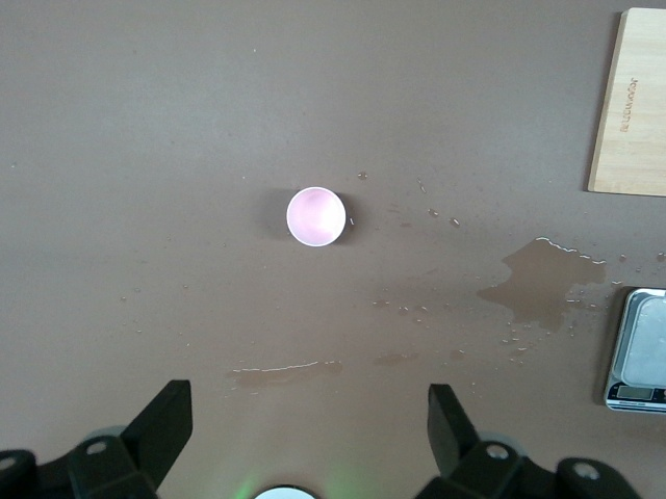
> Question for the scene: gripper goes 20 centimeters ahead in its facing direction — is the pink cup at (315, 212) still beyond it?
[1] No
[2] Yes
2
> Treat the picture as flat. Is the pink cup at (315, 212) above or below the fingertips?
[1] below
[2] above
2
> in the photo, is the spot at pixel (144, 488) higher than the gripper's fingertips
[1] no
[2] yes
1
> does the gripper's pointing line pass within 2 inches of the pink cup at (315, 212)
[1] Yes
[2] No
2
